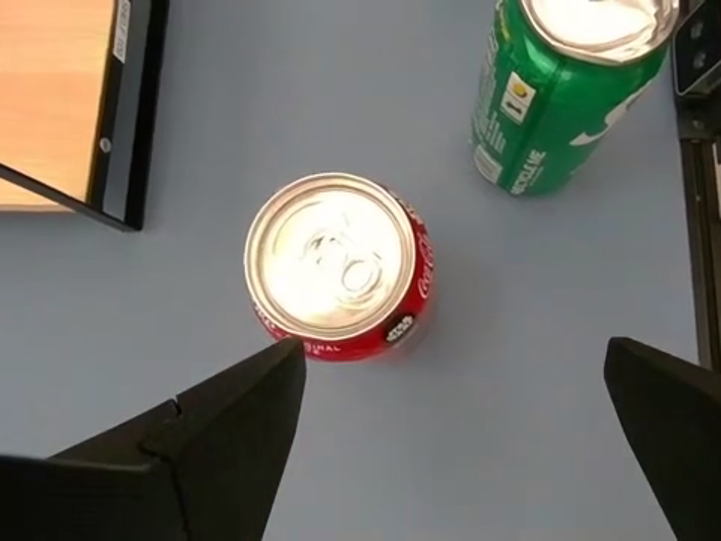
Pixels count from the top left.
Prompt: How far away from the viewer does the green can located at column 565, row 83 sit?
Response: Seen from the camera, the green can located at column 565, row 83 lies at a depth of 166 millimeters.

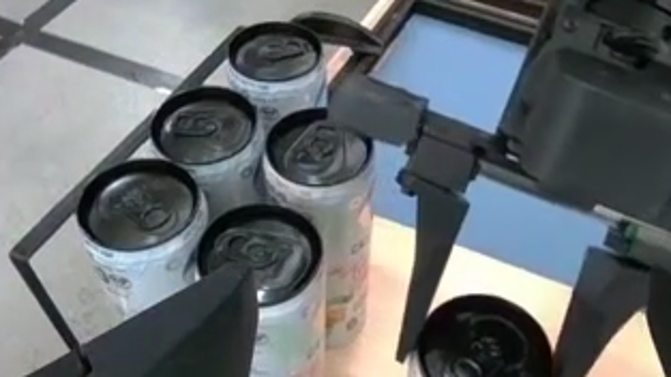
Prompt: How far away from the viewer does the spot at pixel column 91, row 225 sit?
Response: Seen from the camera, the spot at pixel column 91, row 225 lies at a depth of 325 millimeters.

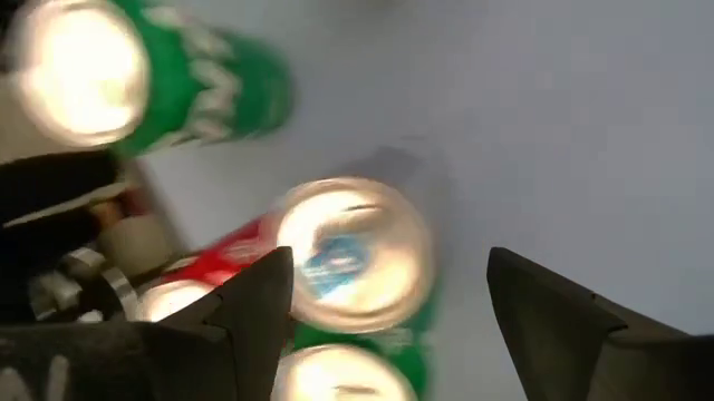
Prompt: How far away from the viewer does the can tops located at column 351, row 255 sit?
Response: Seen from the camera, the can tops located at column 351, row 255 lies at a depth of 113 millimeters.

